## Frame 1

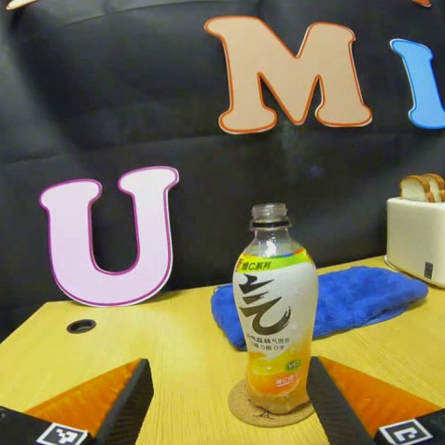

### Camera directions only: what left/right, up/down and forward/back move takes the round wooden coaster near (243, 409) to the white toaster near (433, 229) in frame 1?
Right 12.7in / up 7.3in / forward 7.0in.

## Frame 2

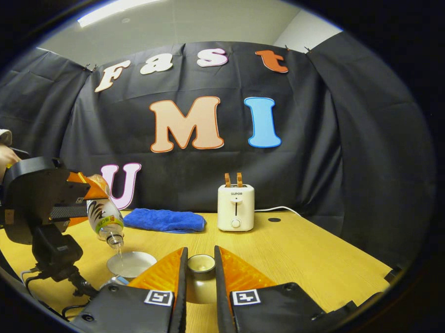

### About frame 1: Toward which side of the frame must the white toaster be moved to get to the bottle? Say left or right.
Left.

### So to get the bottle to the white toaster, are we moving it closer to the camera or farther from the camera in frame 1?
Farther.

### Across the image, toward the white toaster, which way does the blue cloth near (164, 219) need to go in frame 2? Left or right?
Right.

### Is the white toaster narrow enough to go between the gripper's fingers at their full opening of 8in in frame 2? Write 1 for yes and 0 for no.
1

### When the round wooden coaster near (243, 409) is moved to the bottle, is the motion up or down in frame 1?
Up.

